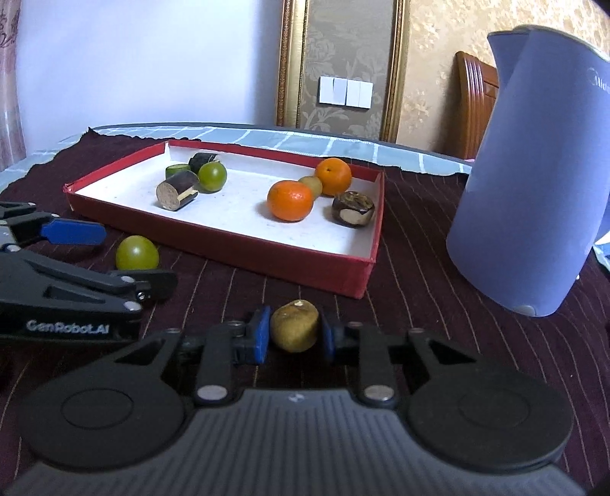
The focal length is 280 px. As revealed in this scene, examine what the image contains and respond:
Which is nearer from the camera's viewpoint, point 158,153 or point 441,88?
point 158,153

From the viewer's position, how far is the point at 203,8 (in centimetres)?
70.2

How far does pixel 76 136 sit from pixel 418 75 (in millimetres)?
1173

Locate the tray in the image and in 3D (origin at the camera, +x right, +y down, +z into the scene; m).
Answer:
(305,263), at (0.006, 0.014, 0.183)

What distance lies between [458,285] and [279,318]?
160 mm

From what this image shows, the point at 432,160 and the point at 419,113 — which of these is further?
the point at 419,113

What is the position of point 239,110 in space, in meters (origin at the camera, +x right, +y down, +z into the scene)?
(-0.198, -0.467, 0.922)

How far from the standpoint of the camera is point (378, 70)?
0.780 metres

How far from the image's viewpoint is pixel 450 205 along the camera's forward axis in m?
0.335

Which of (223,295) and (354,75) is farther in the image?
(354,75)

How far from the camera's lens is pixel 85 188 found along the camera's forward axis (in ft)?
0.866

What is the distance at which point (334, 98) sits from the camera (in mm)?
821

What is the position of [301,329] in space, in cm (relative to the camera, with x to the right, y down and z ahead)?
(0.3, 4.0, 12.7)

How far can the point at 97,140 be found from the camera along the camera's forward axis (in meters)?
0.555

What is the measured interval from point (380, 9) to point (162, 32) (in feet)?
2.487

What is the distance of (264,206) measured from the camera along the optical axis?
11.30 inches

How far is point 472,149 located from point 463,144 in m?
0.039

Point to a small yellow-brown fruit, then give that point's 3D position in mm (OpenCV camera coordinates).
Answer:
(294, 325), at (0, 39, 127)

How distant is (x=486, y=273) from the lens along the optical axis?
194 mm
